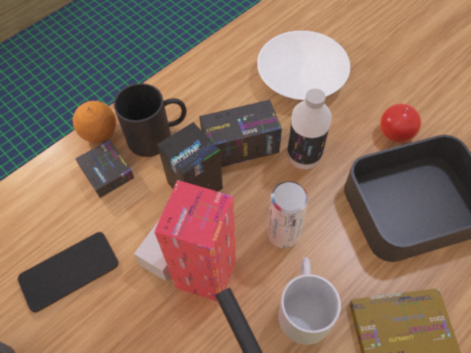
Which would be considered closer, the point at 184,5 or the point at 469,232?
the point at 469,232

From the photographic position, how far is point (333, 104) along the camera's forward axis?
3.100 feet

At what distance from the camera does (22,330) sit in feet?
2.417

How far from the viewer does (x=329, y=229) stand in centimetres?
81.2

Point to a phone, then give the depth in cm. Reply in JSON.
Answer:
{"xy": [67, 271], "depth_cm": 77.4}

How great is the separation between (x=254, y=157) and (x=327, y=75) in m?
0.244

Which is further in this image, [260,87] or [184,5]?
[184,5]

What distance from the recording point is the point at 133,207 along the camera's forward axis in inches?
33.03

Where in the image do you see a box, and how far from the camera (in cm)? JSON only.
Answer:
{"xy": [191, 159], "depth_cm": 74.1}

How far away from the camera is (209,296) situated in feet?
2.439

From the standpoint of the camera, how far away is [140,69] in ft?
6.875

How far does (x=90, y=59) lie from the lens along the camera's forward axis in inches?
83.79

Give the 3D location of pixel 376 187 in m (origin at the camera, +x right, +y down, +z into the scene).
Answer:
(0.243, 0.020, 0.847)

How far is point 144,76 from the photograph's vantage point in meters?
2.076

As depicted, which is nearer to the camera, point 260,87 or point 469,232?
point 469,232

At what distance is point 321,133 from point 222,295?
31.6cm

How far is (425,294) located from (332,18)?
622 millimetres

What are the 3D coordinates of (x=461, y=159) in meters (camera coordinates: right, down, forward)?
(0.383, -0.029, 0.833)

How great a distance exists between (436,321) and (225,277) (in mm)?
313
